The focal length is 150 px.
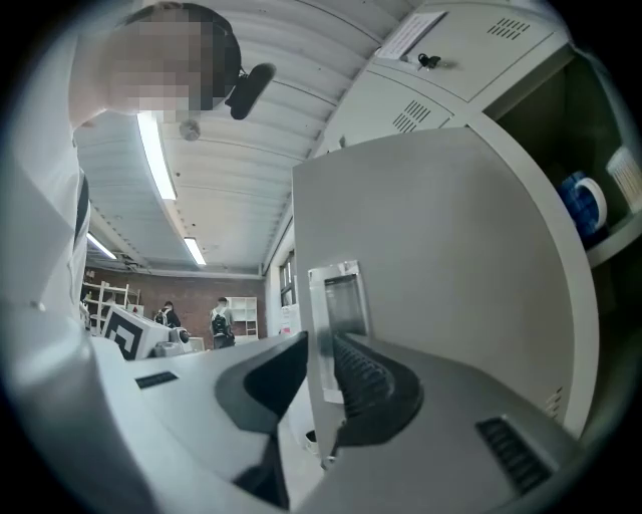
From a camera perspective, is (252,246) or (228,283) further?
(228,283)

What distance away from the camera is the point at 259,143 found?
1350mm

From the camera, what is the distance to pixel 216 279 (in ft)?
12.954

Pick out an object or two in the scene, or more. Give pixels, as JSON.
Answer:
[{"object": "blue-and-white roll", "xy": [582, 207]}, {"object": "pale grey metal locker door", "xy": [451, 262]}]

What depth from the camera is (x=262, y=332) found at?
3824 mm

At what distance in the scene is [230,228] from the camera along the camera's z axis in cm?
260.6

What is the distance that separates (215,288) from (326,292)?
4.962 m

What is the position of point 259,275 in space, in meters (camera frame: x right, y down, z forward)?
(-1.925, 0.575, 4.357)

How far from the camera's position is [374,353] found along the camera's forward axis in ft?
0.232

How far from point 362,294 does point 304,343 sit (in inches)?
2.27

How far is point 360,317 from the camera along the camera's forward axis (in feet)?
0.363

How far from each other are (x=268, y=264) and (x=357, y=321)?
4.098 meters

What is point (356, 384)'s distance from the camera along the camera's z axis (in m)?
0.071

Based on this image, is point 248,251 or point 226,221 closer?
point 226,221

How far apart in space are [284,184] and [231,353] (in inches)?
87.66

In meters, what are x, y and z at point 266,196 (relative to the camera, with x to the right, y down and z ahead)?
(-0.846, -0.902, 2.096)

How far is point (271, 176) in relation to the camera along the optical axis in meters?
1.794

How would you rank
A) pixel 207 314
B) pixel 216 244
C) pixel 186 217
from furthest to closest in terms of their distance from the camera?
pixel 207 314, pixel 216 244, pixel 186 217
